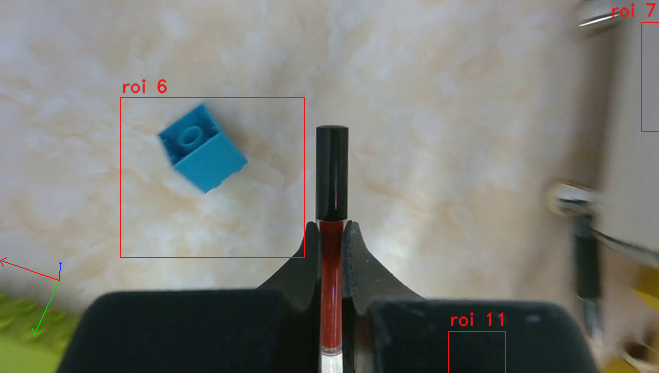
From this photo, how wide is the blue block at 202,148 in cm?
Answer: 3.2 cm
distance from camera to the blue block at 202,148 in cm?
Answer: 17.3 cm
